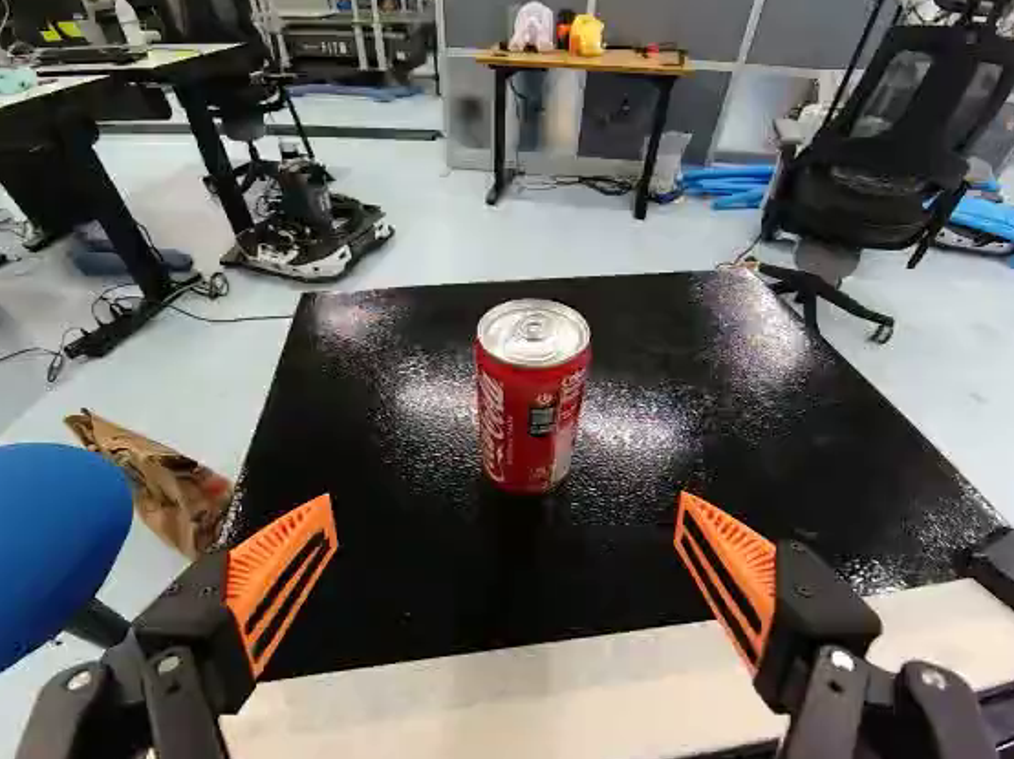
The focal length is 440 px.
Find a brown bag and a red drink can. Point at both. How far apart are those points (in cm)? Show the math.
Brown bag: pixel (180, 494), depth ≈ 90.6 cm
Red drink can: pixel (533, 352), depth ≈ 20.1 cm
Offset in the image plane ≈ 71.1 cm
Depth offset = 90.6 - 20.1 = 70.5 cm
Distance = √(offset in the image plane² + depth offset²) = √(71.1² + 70.5²) = 100.1 cm
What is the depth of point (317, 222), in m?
1.94
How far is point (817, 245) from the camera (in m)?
1.68
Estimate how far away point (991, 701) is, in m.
0.20
